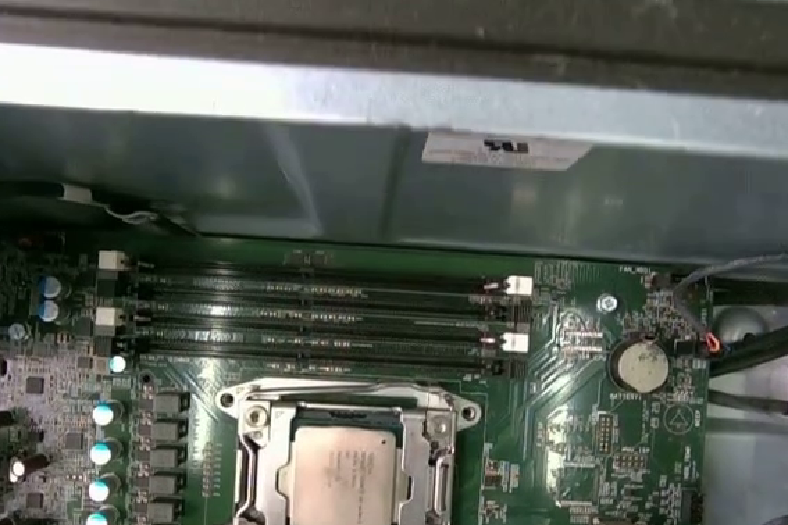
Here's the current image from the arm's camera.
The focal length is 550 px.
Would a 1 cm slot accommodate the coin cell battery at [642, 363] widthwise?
no
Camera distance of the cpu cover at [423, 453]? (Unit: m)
The camera is 0.208 m from the cpu cover at [423, 453].
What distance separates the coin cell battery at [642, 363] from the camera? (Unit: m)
Roughly 0.212 m.
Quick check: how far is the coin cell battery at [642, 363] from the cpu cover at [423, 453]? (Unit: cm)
Around 9.2 cm, point to point.
